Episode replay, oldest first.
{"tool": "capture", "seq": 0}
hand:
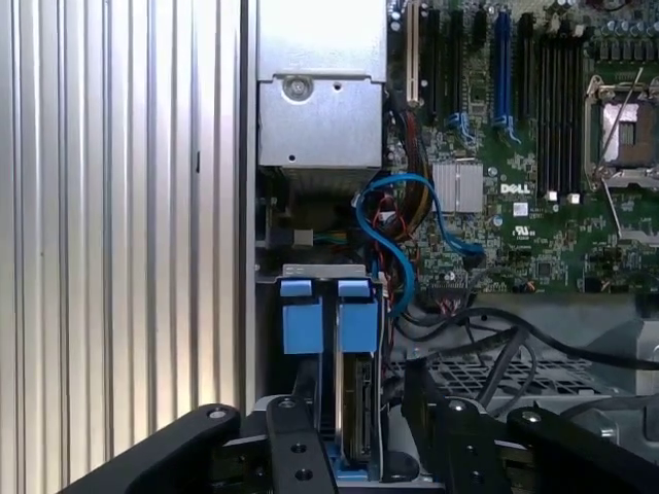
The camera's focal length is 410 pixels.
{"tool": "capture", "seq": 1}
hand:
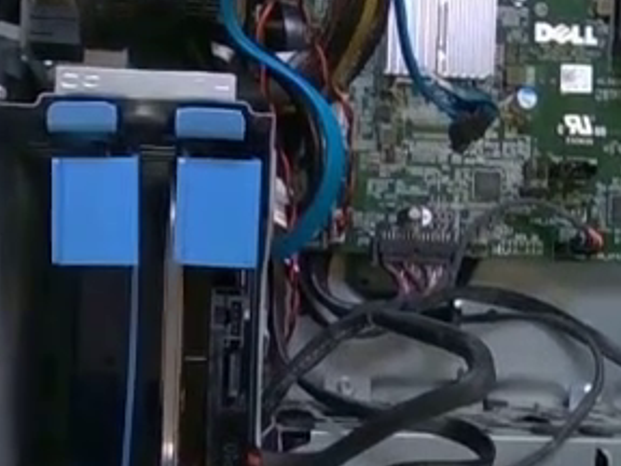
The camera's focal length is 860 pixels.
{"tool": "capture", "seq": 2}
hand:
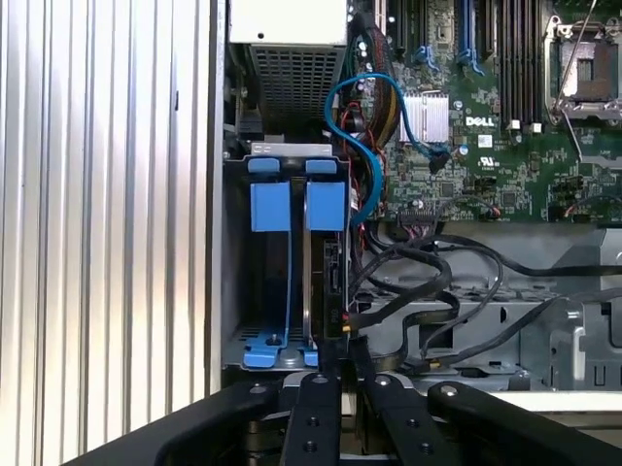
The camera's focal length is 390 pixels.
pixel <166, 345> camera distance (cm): 35.1
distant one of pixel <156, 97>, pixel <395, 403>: pixel <156, 97>
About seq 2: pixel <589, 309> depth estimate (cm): 27.1
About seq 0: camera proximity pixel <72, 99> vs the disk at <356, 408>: disk at <356, 408>
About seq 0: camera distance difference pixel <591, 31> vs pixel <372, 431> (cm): 11.2
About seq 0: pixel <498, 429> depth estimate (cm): 10.6
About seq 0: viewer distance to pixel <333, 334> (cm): 22.8
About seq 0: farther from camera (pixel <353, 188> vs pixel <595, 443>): pixel <353, 188>
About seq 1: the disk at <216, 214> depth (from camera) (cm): 20.8
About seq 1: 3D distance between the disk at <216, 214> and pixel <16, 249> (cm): 6.2
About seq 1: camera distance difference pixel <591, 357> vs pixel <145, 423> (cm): 14.3
